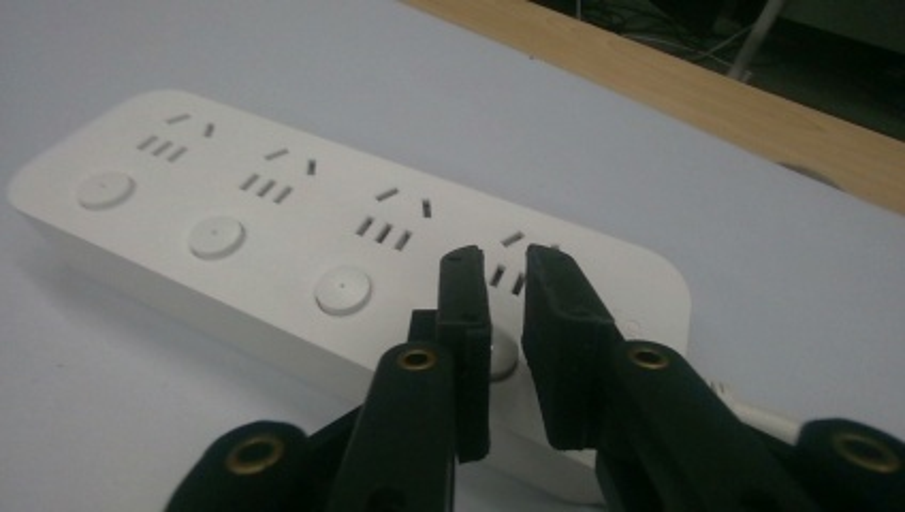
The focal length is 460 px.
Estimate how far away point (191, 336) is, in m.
0.144
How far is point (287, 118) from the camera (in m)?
0.213
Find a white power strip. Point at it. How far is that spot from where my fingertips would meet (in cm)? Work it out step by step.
Where the fingertips would meet: pixel (488, 291), depth ≈ 11.2 cm
White power strip: pixel (272, 233), depth ≈ 13.1 cm
Ahead = object depth - fingertip depth = 13.1 - 11.2 = 1.9 cm
Right of the fingertips ≈ -5.9 cm
Down from the fingertips ≈ -1.5 cm
Total distance = √(ahead² + right² + down²) = √(1.9² + (-5.9)² + (-1.5)²) = 6.4 cm
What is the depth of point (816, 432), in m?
0.056
